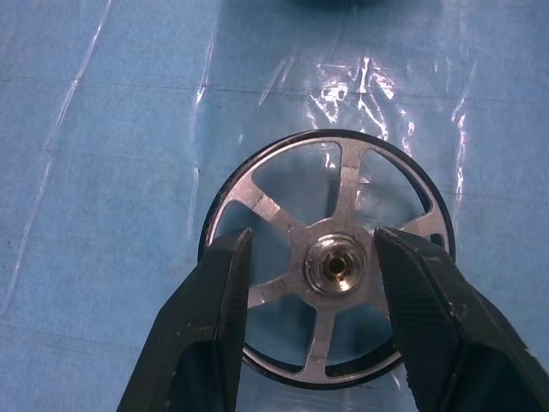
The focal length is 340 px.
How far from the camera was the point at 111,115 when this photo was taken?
151mm

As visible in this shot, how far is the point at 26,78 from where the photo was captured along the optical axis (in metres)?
0.158

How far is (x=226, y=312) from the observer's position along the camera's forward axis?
6.8 cm

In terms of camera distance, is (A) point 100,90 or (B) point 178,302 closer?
(B) point 178,302

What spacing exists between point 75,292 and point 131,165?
0.059 metres

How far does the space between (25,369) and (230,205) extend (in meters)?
0.111

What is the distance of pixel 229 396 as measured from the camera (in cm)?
7.0

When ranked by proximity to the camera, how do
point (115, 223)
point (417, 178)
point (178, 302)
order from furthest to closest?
point (115, 223)
point (417, 178)
point (178, 302)

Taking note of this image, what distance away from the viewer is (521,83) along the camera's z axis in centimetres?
13.8

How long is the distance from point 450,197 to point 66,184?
164 mm

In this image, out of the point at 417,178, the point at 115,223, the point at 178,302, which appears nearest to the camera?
the point at 178,302

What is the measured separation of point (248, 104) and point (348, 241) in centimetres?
7.7

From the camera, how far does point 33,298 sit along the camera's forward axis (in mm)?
143

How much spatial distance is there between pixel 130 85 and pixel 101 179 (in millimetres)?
46

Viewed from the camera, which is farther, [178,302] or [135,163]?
[135,163]

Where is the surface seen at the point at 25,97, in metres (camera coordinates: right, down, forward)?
(-0.120, -0.053, 0.157)

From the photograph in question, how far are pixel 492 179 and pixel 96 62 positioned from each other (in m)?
0.183

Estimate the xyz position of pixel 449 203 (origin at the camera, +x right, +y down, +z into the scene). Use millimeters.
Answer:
(68, -2, 132)

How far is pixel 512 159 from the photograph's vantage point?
0.440 ft

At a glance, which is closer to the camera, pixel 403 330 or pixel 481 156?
pixel 403 330

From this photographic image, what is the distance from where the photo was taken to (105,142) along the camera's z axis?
0.149 metres

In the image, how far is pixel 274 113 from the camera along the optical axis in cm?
14.4

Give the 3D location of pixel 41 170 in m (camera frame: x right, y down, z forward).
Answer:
(-0.107, -0.018, 0.151)
